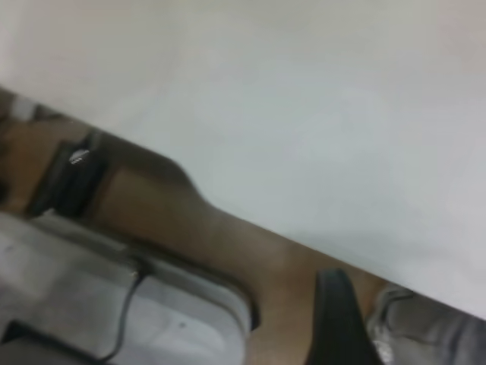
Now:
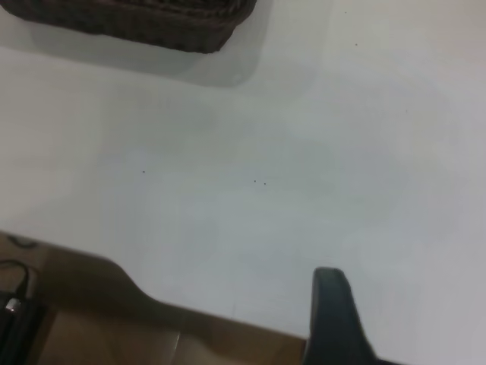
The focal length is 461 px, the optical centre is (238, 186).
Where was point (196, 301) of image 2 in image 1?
[257, 215]
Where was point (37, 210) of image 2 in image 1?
[108, 101]
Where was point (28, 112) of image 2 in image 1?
out of view
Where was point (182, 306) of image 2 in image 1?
[243, 218]
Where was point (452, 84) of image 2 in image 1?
out of view
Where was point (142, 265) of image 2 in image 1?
[207, 171]
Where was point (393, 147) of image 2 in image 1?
out of view
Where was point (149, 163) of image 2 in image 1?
[224, 63]
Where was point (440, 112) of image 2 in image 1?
out of view
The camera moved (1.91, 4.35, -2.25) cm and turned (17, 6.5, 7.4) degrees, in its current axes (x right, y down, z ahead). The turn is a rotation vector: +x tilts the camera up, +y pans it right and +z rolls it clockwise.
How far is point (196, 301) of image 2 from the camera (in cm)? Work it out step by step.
Same point in image 1: (257, 215)
Lens distortion: small
Corrected for the turn = (257, 215) rotated by (-17, -6.5, -7.4) degrees = (217, 360)
Shift in y = 360 − 301 = 59 px
Pixels from centre = 360 − 186 = 174 px
Depth = (focal length × move down − pixels from centre × move ahead) ÷ shift = (461 × 4.35 − 174 × (-2.25)) ÷ 59 = (2005.35 − (-391.5)) ÷ 59 = 2396.85 ÷ 59 = 40.6 cm
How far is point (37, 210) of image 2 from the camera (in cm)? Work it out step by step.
Same point in image 1: (108, 101)
Lens distortion: small
Corrected for the turn = (108, 101) rotated by (-17, -6.5, -7.4) degrees = (49, 260)
Shift in y = 260 − 210 = 50 px
Pixels from centre = 260 − 186 = 74 px
Depth = (focal length × move down − pixels from centre × move ahead) ÷ shift = (461 × 4.35 − 74 × (-2.25)) ÷ 50 = (2005.35 − (-166.5)) ÷ 50 = 2171.85 ÷ 50 = 43.4 cm
